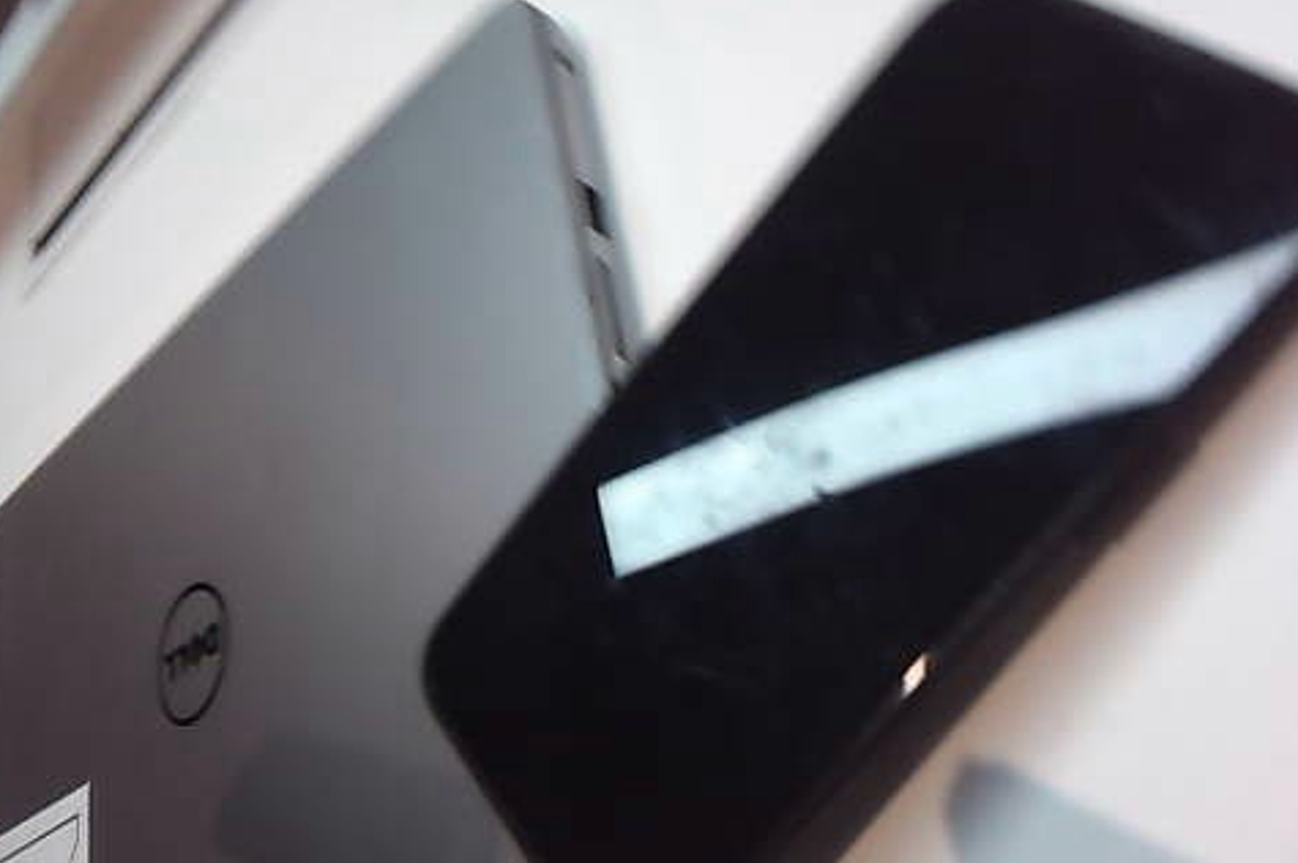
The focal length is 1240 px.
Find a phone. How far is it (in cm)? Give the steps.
Location: (867, 465)
Edge pixels: (533, 862), (1200, 56)
Apparent size = √((1200 - 533)² + (862 - 56)²) = 1046 px
Real size ≈ 16.3 cm
Distance = focal length · real size / apparent size = 1240 · 16.3 / 1046 = 19.3 cm
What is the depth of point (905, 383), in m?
0.19
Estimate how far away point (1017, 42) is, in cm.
19.9
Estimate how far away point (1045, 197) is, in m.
0.19
